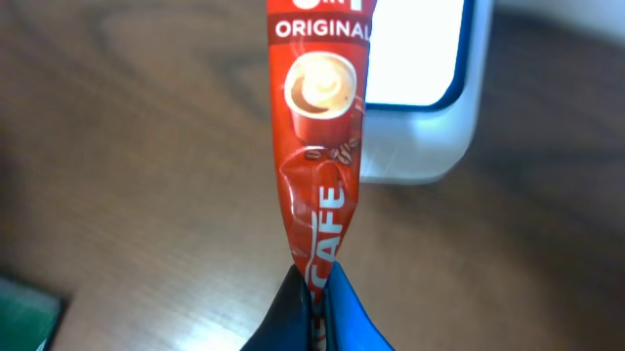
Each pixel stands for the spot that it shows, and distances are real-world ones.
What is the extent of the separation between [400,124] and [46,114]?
0.810ft

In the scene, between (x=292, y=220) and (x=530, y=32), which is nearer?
(x=292, y=220)

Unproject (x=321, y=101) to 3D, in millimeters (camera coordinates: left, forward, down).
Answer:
(-3, 70, -16)

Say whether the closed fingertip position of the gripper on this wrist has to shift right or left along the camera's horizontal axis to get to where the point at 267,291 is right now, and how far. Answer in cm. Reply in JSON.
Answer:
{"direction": "left", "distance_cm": 2.6}

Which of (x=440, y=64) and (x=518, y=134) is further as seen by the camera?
(x=518, y=134)

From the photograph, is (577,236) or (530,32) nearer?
(577,236)

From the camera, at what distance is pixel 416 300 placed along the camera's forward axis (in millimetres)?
190

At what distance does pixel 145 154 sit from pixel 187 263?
8.0 cm

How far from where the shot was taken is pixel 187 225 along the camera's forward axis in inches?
8.14

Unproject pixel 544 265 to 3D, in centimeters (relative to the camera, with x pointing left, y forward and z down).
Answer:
(-14.1, 18.8, 5.5)

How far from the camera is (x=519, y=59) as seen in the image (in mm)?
208

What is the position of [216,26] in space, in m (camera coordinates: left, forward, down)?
(0.068, 0.228, -0.107)

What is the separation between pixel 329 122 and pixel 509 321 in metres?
0.188

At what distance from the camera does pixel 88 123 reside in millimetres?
223

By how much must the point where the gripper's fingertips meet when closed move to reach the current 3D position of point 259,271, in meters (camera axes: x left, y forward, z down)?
(0.031, 0.104, 0.027)

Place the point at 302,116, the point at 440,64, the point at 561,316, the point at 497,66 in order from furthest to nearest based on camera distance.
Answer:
the point at 497,66 > the point at 561,316 > the point at 440,64 > the point at 302,116

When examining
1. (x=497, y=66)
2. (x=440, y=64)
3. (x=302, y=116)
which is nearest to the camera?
(x=302, y=116)

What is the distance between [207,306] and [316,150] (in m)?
0.168

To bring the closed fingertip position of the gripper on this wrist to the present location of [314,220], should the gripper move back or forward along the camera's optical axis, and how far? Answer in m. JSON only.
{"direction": "back", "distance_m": 0.020}

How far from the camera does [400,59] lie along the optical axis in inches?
5.50

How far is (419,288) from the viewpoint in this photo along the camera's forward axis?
0.626 feet

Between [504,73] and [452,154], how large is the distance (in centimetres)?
9.7

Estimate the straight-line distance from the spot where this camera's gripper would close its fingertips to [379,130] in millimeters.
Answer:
83

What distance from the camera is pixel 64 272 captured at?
208mm

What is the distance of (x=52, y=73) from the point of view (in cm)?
23.2

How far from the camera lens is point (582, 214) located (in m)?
0.191

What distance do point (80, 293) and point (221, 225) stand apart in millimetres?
102
